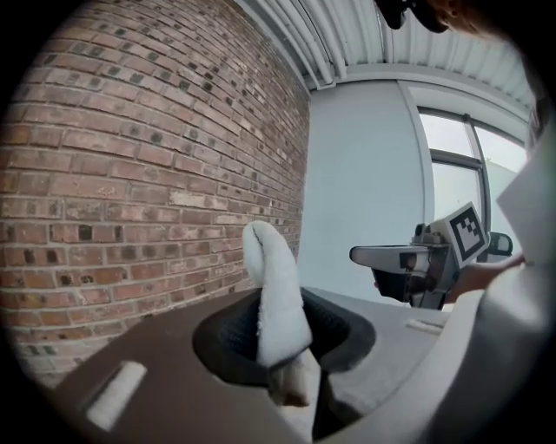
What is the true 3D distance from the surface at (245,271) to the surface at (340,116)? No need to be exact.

64 in

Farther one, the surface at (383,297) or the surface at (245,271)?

the surface at (383,297)

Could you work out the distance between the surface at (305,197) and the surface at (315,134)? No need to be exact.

27 in

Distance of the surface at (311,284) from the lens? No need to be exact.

47 in

